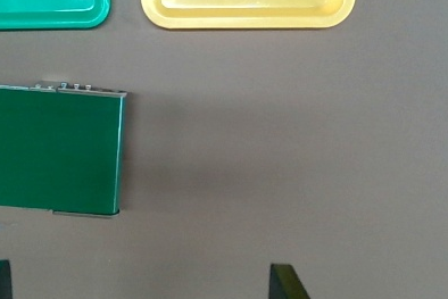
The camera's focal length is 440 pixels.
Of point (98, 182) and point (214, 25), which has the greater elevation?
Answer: point (98, 182)
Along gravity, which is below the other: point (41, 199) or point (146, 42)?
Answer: point (146, 42)
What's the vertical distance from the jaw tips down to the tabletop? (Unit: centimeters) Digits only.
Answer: 43.4
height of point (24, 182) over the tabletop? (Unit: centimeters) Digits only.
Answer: 7.1
